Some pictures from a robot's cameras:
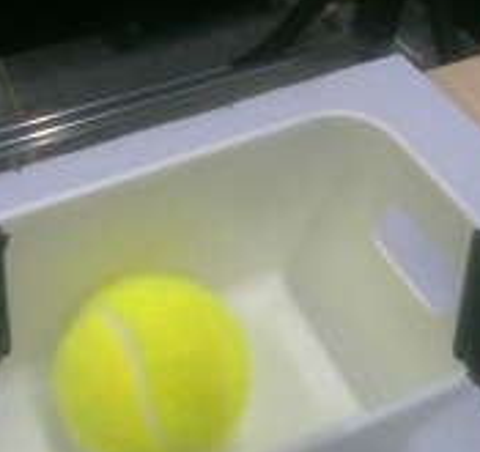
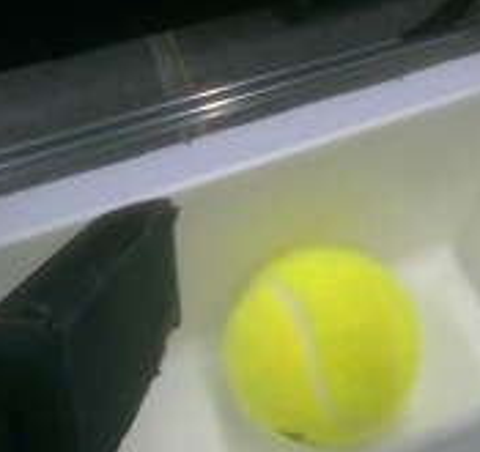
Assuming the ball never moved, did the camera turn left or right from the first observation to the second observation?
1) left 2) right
1) left
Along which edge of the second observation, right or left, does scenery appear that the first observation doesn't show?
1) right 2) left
2) left
